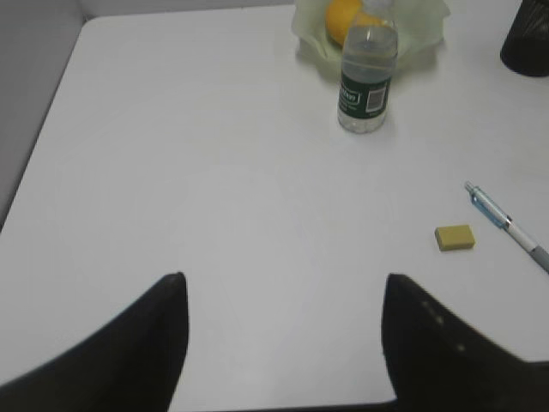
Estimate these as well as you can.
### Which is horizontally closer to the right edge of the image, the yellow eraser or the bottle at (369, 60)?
the yellow eraser

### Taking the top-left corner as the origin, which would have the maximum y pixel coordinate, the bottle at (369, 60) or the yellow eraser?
the yellow eraser

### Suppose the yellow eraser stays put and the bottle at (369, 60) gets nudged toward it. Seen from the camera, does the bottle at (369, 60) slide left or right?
right

